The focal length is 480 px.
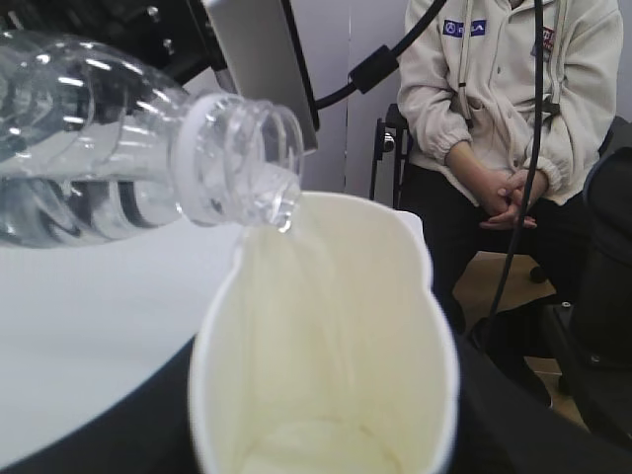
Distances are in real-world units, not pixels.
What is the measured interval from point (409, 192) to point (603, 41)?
0.540 metres

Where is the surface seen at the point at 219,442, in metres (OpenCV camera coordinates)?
(-0.020, 0.046, 0.101)

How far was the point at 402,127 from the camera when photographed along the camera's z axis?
1.225 meters

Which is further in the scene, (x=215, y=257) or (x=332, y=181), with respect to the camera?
(x=332, y=181)

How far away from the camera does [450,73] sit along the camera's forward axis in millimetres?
1135

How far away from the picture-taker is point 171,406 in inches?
3.10

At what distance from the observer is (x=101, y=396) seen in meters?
0.389

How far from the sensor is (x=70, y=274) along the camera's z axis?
54.3 centimetres

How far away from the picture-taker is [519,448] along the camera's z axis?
6.5cm

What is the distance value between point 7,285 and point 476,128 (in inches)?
39.78

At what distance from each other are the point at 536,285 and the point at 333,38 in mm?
1135

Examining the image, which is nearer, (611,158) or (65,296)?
(611,158)

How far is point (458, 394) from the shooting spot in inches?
3.34

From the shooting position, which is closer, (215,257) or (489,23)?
(215,257)

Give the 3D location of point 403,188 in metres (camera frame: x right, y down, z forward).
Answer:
(0.240, -0.092, 1.337)

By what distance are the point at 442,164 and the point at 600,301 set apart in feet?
2.719

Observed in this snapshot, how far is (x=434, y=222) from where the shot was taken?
3.996 ft
